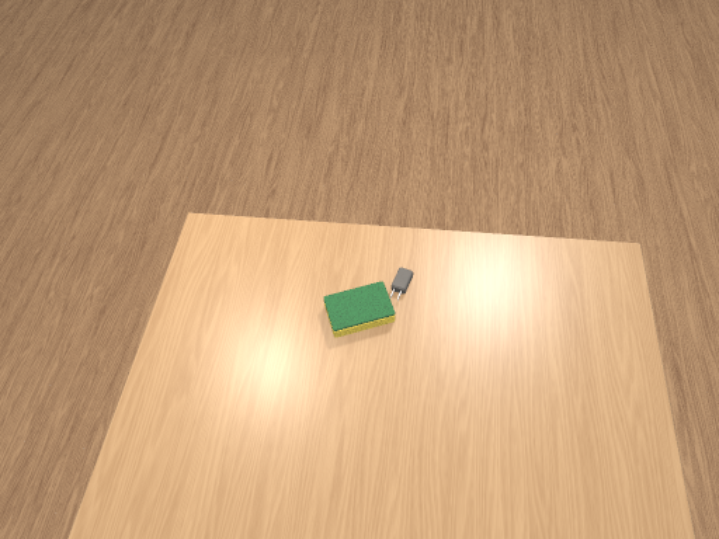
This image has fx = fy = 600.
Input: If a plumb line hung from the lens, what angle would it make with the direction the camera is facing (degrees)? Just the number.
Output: 35
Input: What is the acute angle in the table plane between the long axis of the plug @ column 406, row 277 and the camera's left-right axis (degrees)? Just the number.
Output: 67
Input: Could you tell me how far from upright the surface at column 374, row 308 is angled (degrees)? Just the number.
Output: 90
